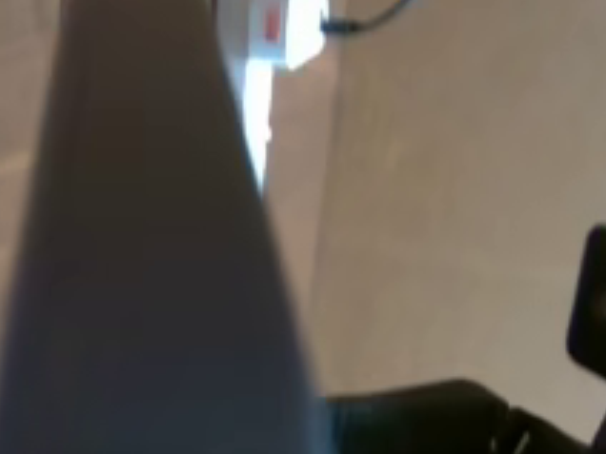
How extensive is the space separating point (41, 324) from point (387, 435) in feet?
0.709

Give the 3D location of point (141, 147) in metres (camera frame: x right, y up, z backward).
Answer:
(-0.013, 0.006, -0.073)

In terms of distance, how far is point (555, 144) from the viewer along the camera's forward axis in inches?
37.88

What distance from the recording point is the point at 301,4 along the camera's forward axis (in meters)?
0.567

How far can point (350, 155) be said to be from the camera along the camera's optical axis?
3.331 ft

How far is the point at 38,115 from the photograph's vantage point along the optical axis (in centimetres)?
37.9

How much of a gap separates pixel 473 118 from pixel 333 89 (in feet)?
0.461

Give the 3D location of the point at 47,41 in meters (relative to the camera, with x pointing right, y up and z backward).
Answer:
(-0.105, 0.076, -0.378)

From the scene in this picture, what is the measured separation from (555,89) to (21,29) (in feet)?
2.259

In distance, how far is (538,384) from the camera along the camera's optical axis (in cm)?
102.6

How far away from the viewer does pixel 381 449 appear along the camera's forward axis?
0.259 metres

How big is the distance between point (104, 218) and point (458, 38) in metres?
0.929

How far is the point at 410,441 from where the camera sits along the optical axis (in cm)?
26.3

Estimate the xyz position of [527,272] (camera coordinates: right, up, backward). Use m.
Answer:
(0.224, -0.049, -1.000)

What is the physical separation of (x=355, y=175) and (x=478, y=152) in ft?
0.411

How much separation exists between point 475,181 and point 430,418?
2.435 ft

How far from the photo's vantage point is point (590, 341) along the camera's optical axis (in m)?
0.272

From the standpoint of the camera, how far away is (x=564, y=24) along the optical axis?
0.935 meters
